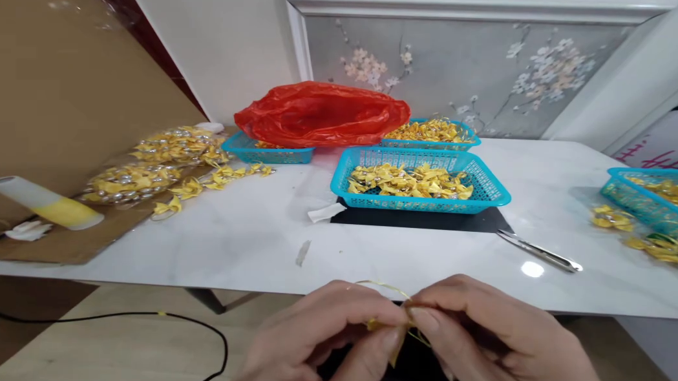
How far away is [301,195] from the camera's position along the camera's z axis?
1.321 ft

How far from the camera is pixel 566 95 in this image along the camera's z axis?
1.561 feet

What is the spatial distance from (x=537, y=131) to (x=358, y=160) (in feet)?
1.970

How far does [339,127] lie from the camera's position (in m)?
0.430

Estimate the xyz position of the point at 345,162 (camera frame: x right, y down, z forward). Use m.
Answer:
(0.013, -0.071, 0.392)

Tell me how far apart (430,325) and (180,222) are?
1.305 feet

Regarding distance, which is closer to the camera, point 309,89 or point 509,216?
point 509,216

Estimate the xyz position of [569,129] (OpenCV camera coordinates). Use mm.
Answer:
(691, -246, 540)

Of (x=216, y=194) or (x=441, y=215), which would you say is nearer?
(x=441, y=215)

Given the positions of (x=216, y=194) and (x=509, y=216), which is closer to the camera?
(x=509, y=216)

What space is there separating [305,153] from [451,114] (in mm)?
460

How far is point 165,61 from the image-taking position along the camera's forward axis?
1.877 ft

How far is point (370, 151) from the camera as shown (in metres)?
0.455

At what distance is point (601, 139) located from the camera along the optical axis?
1.757 ft

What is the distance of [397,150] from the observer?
442 mm

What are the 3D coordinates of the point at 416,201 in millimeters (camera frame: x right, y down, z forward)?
(127, 24, 324)

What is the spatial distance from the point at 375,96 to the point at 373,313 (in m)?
0.501

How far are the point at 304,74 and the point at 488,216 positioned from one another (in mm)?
621

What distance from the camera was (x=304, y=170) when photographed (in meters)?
0.483

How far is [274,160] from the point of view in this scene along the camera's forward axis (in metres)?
0.499

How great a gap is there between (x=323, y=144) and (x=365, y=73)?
310 mm
